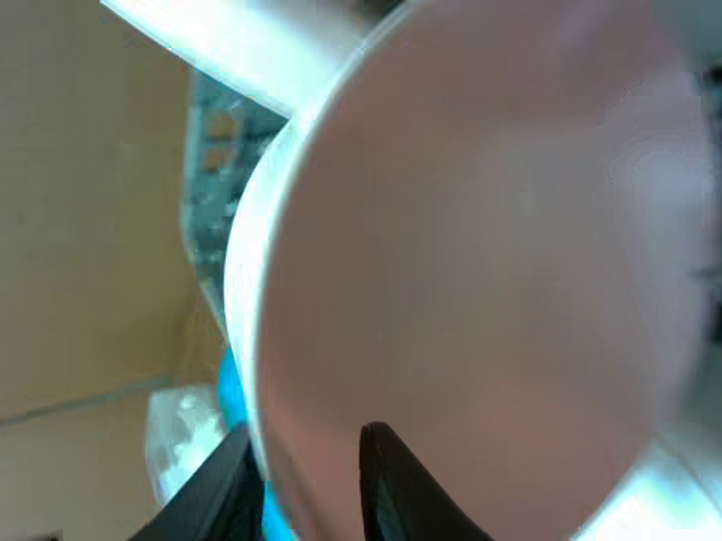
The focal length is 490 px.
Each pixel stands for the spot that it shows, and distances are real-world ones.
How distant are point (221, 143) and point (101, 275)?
0.424 m

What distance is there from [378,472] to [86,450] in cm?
126.9

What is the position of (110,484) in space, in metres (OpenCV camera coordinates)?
(-0.581, 0.499, 1.075)

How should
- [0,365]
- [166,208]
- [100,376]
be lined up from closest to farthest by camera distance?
[166,208], [0,365], [100,376]

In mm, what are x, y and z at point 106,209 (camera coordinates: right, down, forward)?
(-322, -77, 585)

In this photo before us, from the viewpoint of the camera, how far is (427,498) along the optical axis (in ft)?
0.212

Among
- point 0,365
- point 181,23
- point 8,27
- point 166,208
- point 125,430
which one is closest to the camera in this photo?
point 181,23

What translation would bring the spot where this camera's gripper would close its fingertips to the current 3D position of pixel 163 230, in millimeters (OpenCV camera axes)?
(-273, -91, 577)

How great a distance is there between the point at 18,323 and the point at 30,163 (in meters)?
0.351

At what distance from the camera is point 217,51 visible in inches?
4.30

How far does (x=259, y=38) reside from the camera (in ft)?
0.359

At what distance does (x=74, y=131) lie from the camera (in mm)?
472

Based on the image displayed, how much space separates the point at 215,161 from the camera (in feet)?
1.325

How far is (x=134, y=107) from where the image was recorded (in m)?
0.483

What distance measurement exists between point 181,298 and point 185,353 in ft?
0.576

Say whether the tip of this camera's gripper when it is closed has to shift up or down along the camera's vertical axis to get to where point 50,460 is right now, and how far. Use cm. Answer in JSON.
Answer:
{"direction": "down", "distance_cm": 40.4}

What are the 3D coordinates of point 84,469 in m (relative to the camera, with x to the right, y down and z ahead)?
(-0.640, 0.463, 1.068)

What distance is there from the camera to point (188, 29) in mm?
108

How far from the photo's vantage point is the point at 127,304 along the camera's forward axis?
79.6 cm

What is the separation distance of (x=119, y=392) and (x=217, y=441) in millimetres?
465

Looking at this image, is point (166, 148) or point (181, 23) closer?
point (181, 23)

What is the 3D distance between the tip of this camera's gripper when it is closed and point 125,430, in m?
1.249

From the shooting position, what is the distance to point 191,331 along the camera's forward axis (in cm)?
90.1

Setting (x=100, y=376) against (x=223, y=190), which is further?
(x=100, y=376)

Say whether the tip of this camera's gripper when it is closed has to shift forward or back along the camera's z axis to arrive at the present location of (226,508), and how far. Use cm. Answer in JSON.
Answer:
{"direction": "back", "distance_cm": 3.3}

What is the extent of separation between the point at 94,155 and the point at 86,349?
508 millimetres
